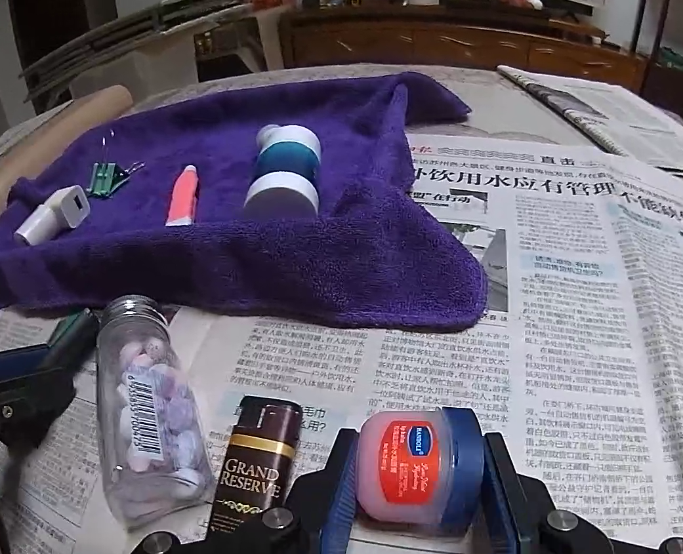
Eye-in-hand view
What's the distance from my viewpoint to point (x=318, y=115) (millimetres)? Just the number. 315
Which is at a greater distance from the camera, point (x=676, y=153) or point (x=424, y=367)? point (x=676, y=153)
From where this photo was taken, how far away is point (x=519, y=187) (millimetres)? Just the number. 226
Out of point (x=588, y=489) and point (x=307, y=226), which is closer in? point (x=588, y=489)
Depth reading at point (x=318, y=355) (millimetres)? Just the number. 154
